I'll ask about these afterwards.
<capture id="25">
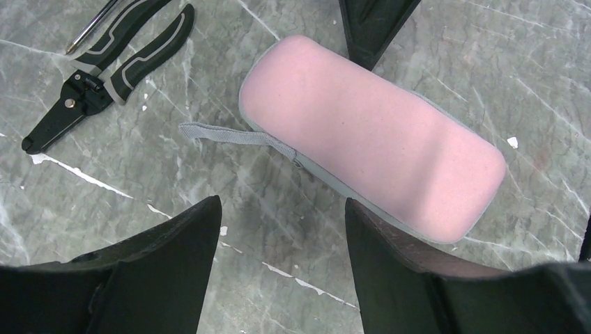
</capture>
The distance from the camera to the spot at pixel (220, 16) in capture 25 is 0.266 m.
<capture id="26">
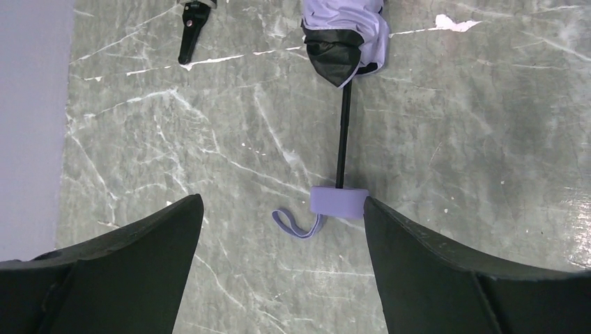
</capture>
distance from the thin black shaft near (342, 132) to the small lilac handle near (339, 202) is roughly 0.063 m
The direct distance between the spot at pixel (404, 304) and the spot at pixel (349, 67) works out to 0.191 m.
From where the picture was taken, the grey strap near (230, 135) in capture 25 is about 0.234 m away.
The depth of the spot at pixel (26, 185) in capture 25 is 0.234 m.
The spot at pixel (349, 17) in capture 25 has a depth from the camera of 0.195 m.
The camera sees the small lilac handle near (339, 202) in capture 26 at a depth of 0.250 m.
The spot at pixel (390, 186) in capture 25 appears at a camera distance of 0.183 m.
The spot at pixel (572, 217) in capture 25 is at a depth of 0.234 m.
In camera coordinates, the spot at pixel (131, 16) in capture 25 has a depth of 0.256 m.
